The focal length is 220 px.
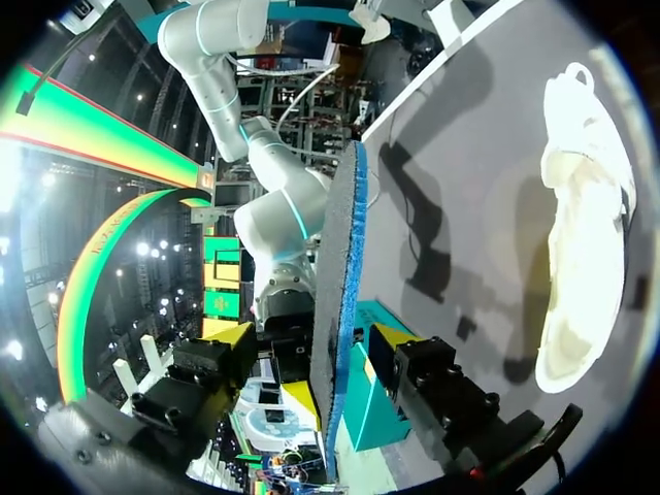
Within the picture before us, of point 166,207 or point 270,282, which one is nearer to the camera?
point 270,282

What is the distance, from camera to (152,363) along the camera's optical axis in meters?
3.421

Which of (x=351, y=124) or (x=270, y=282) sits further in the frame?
(x=351, y=124)

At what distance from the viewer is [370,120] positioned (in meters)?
2.426

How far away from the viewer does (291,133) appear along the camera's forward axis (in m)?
2.222

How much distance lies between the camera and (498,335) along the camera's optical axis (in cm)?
21.9

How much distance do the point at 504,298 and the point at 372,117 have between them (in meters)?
2.784

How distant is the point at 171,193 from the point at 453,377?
595.2cm

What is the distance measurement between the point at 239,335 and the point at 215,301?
6602mm

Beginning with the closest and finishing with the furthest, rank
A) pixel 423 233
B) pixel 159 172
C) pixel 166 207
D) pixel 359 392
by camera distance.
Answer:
1. pixel 423 233
2. pixel 359 392
3. pixel 159 172
4. pixel 166 207

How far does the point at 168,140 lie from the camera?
3.902m

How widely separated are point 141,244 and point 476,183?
5523mm

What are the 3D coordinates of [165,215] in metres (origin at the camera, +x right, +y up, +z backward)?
(-3.919, 0.798, -4.377)

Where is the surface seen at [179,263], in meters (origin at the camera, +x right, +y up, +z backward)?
(-3.974, -0.457, -5.136)

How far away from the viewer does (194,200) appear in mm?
5205

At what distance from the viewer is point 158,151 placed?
11.239 feet

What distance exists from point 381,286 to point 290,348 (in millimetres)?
526

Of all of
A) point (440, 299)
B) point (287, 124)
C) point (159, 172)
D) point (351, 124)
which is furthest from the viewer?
point (159, 172)

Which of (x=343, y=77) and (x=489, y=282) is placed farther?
(x=343, y=77)

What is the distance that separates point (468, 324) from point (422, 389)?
32.0 cm

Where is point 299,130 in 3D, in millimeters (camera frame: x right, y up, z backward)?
(-261, 1302, -2187)

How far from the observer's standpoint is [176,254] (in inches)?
196.45

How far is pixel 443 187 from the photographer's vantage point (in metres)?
0.369
